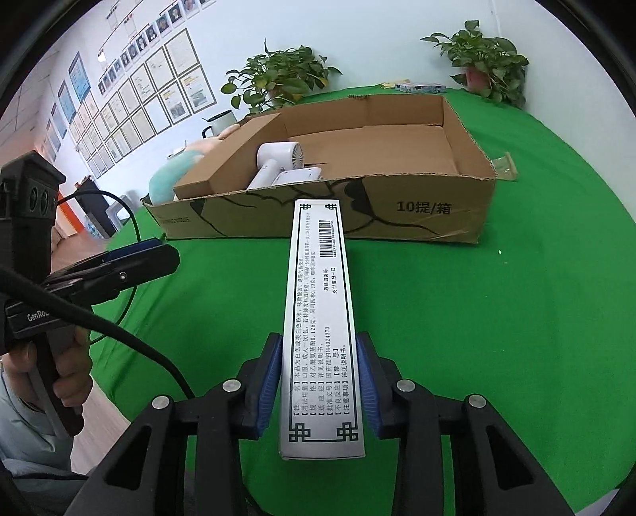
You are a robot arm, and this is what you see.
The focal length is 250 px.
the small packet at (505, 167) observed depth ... 27.3 cm.
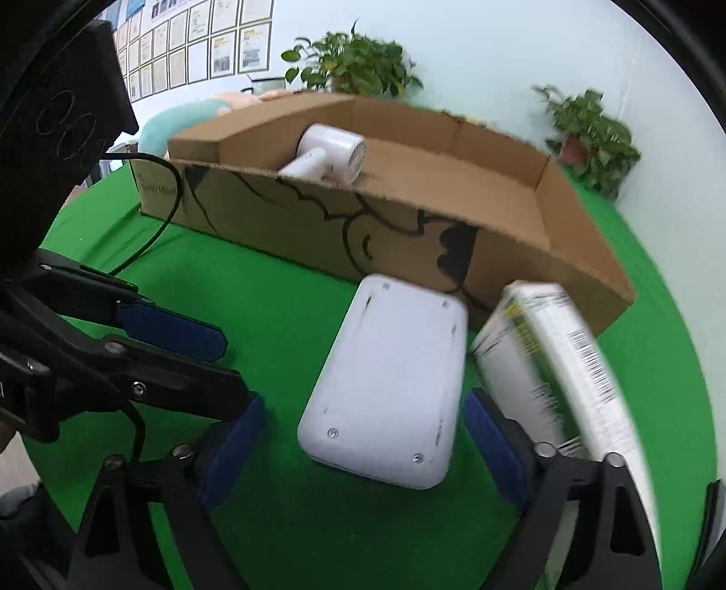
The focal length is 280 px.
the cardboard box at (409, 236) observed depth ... 14.9 cm.
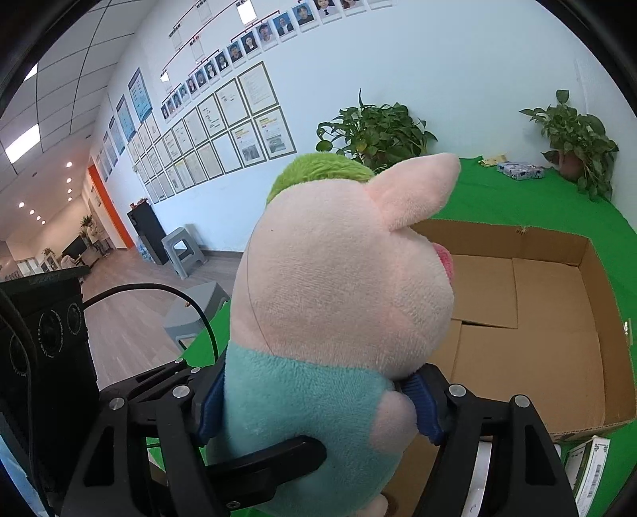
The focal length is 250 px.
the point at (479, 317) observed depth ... 33.0 cm.
